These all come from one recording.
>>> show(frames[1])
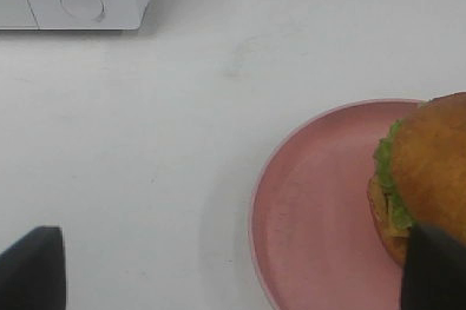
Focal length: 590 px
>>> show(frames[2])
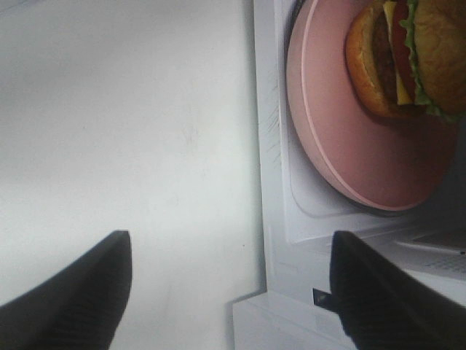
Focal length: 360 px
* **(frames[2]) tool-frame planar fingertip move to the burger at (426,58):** 138 millimetres right, 47 millimetres up
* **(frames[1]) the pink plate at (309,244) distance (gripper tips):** 278 millimetres
